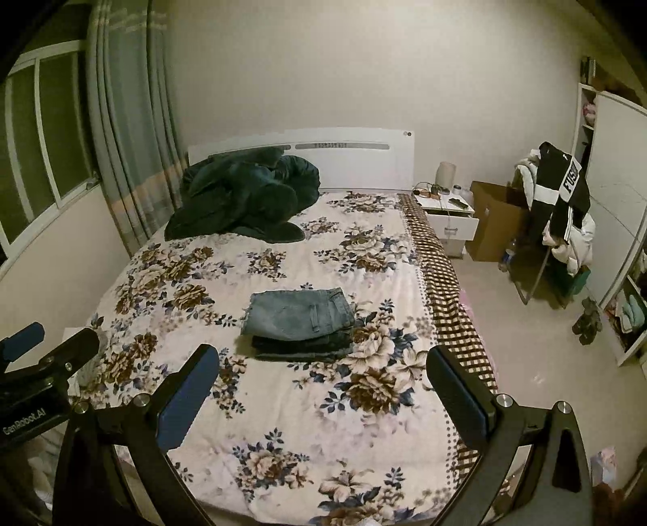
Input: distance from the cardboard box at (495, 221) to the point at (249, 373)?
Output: approximately 1899 millimetres
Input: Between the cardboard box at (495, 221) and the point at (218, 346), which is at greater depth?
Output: the cardboard box at (495, 221)
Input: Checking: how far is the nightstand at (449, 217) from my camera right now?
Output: approximately 1534 millimetres
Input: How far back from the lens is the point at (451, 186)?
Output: approximately 1727 millimetres
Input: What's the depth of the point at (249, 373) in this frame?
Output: approximately 692 millimetres
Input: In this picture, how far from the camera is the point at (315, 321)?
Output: approximately 693 millimetres
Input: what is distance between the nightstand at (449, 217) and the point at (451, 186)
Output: approximately 399 millimetres
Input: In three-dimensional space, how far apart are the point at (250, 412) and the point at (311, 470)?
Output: approximately 234 millimetres
